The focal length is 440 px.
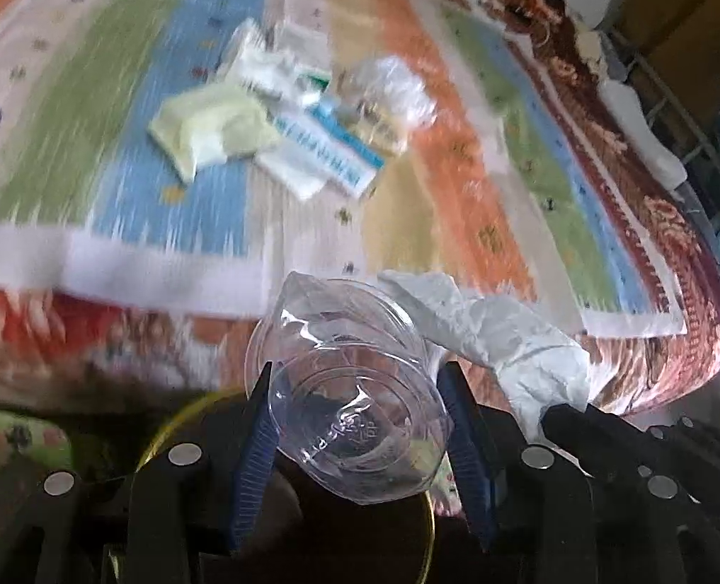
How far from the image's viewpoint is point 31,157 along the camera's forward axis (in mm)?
258

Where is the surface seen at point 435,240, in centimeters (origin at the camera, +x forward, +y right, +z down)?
(41.3, 7.2, -4.9)

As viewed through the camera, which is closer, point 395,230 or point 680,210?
point 395,230

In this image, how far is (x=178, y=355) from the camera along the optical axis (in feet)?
0.929

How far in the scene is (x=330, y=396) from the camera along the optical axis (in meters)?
0.138

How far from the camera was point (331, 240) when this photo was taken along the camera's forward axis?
0.352m

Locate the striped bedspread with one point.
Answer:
(1, 86)

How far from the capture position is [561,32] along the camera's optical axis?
1054 mm

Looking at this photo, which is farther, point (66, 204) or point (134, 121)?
point (134, 121)

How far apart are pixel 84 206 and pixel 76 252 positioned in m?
0.039

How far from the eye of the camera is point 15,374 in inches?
10.30

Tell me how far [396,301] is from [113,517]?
115 mm

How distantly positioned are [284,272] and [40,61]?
33.4 cm

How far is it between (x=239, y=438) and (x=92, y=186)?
0.279 m

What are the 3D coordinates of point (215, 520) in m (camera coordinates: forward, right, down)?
(0.065, -0.025, 0.040)

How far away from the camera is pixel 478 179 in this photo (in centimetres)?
52.0

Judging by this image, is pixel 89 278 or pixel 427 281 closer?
pixel 427 281

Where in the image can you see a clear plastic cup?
(347,404)

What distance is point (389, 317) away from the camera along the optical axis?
0.479ft
